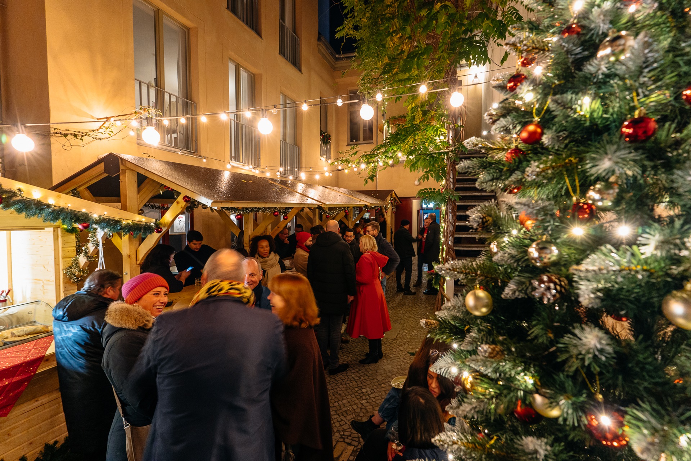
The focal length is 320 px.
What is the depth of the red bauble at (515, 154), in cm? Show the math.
Edge pixels: (505, 160), (522, 150)
Actual size ≈ 7.2 cm
Size in pixels = sqrt((522 - 505)^2 + (160 - 150)^2) = 20 px
Depth = focal length * actual size / size in pixels = 320 * 7.2 / 20 = 115.2 cm
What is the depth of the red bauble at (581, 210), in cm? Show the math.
Edge pixels: (571, 211), (595, 211)
Actual size ≈ 7.1 cm
Size in pixels = 595 - 571 = 24 px
Depth = focal length * actual size / size in pixels = 320 * 7.1 / 24 = 94.7 cm
